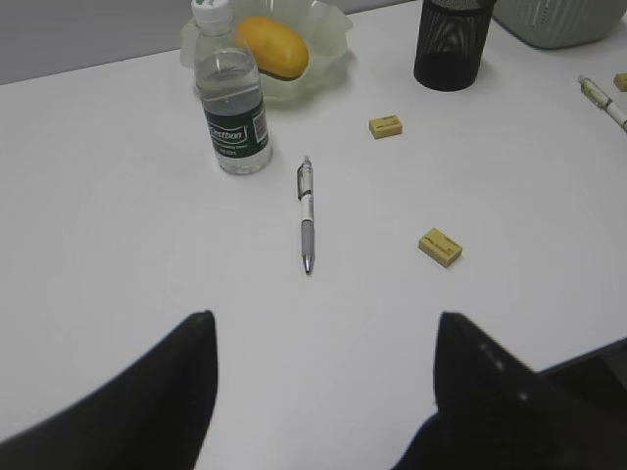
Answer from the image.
Query: If a flashlight at the grey pen at (x=306, y=171) were aimed straight at the small yellow rectangular eraser block at (x=445, y=250), which way across the photo would its beam point, right or left?
Result: right
Query: If y increases upward from the bottom of the image, is the y of the small yellow rectangular eraser block at (x=445, y=250) minus the y of the grey pen at (x=306, y=171) negative or positive?
Result: negative
Query: If fog creeps into the image from the bottom edge, which of the grey pen at (x=306, y=171) or the small yellow rectangular eraser block at (x=445, y=250) is swallowed first?
Result: the small yellow rectangular eraser block
Query: From the viewpoint of someone looking back toward the camera, is the small yellow rectangular eraser block at (x=445, y=250) left of the grey pen at (x=306, y=171)?
Result: yes
